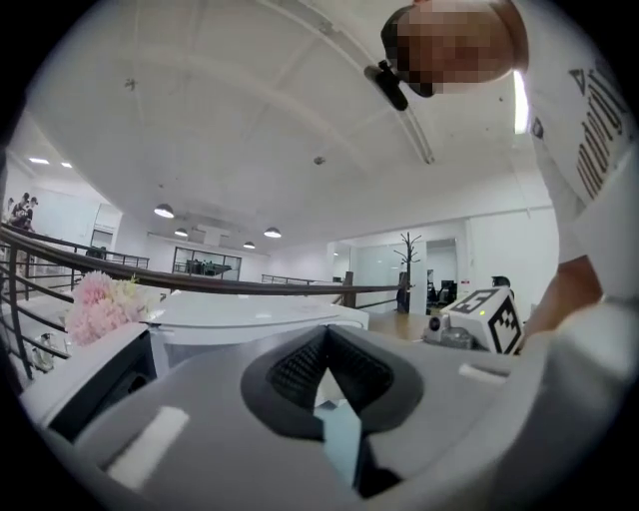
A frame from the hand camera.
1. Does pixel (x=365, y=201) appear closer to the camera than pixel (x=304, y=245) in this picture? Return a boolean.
True
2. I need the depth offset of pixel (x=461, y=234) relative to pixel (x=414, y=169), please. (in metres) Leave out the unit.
0.68
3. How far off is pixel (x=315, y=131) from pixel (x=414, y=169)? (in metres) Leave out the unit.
2.19
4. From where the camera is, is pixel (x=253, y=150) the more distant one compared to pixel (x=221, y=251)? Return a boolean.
False
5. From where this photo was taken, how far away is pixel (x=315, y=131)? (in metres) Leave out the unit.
2.27
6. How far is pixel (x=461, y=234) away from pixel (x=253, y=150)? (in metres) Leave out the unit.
5.79
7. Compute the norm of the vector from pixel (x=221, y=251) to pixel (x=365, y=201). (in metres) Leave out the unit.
5.32
